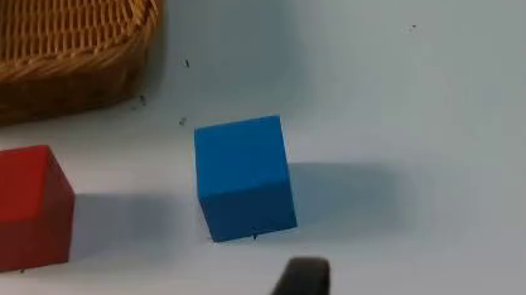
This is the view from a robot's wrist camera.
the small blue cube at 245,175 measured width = 0.050 metres
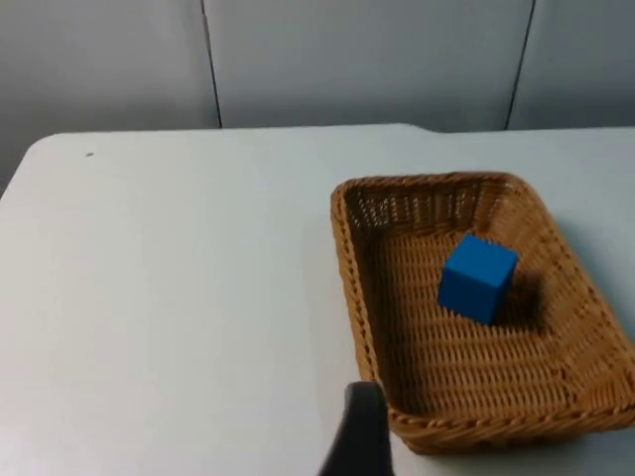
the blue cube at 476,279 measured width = 0.053 metres
